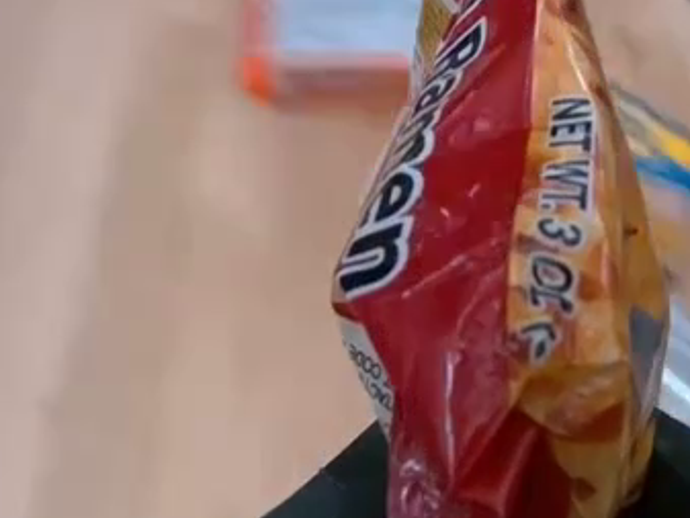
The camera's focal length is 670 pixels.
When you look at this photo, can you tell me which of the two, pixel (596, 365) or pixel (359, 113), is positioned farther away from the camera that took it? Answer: pixel (359, 113)
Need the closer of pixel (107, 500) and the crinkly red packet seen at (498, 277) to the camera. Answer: crinkly red packet seen at (498, 277)
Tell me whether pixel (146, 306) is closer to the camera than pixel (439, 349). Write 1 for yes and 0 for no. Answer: 0
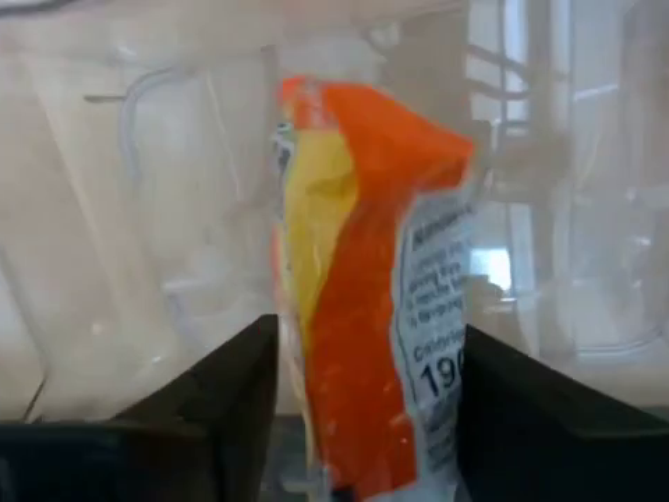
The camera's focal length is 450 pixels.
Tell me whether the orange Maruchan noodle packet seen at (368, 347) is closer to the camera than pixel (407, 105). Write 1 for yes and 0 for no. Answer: 1
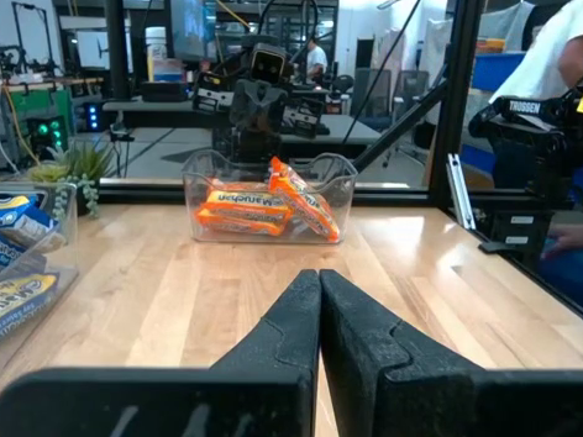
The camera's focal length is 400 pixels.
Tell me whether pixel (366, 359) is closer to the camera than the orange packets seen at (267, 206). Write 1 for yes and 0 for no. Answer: 1
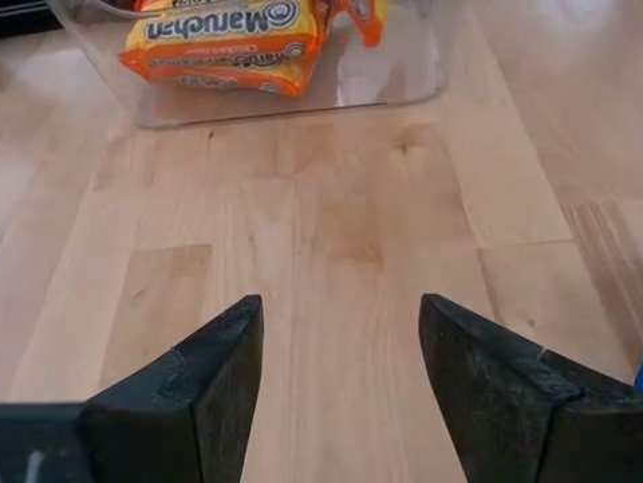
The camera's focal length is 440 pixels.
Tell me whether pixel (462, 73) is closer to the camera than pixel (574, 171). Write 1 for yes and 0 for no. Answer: 0
